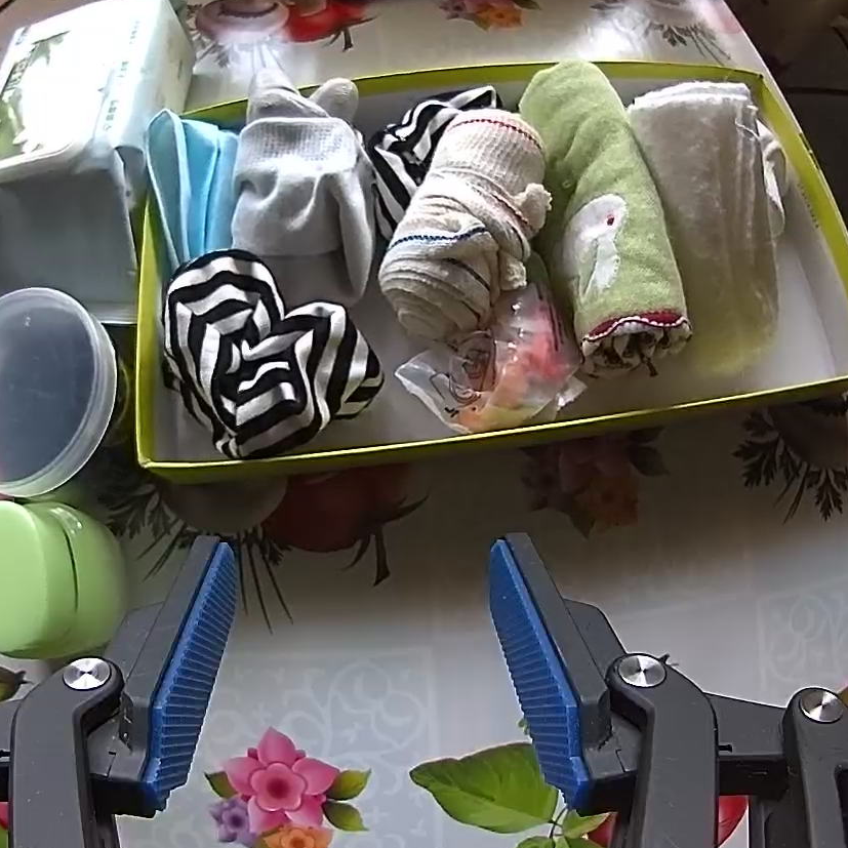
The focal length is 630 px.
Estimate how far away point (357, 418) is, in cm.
22.1
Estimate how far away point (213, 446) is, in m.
0.222
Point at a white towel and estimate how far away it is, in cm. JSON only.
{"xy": [715, 164], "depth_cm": 18.0}
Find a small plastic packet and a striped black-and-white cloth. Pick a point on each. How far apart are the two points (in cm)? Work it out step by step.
Small plastic packet: pixel (510, 372), depth ≈ 19.7 cm
Striped black-and-white cloth: pixel (265, 372), depth ≈ 19.3 cm
Difference across the image ≈ 7.7 cm
Depth difference = 19.7 - 19.3 = 0.4 cm
Straight-line distance = √(difference across the image² + depth difference²) = √(7.7² + 0.4²) = 7.7 cm
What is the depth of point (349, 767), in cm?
19.4
